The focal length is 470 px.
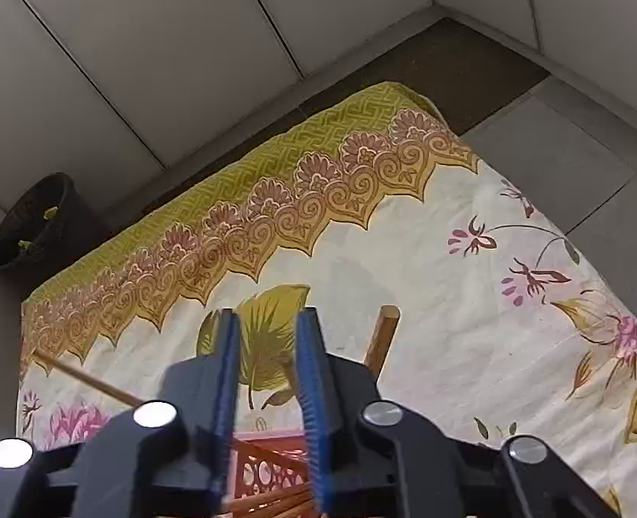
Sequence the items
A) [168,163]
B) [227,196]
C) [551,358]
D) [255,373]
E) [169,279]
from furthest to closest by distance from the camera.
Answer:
[168,163] → [227,196] → [169,279] → [255,373] → [551,358]

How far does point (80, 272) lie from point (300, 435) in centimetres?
46.9

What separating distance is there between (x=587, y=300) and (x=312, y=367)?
31.1 cm

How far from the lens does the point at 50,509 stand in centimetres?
6.2

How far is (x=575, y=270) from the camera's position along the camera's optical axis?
0.35 metres

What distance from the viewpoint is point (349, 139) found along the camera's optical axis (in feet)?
1.71

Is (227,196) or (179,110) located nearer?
(227,196)

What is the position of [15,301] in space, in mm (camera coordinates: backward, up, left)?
(-873, -109, 654)

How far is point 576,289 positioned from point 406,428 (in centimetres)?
32.1

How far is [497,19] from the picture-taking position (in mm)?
861

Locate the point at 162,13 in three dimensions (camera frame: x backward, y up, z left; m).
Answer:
(-0.840, 0.506, 0.316)

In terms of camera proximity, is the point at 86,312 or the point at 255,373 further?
the point at 86,312

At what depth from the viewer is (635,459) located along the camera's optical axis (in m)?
0.24

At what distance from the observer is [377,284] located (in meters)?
0.42

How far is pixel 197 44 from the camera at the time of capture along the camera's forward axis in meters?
0.92

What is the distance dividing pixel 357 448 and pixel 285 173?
18.99 inches

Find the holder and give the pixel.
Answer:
[268, 468]

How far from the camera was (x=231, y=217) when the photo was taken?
1.757 ft
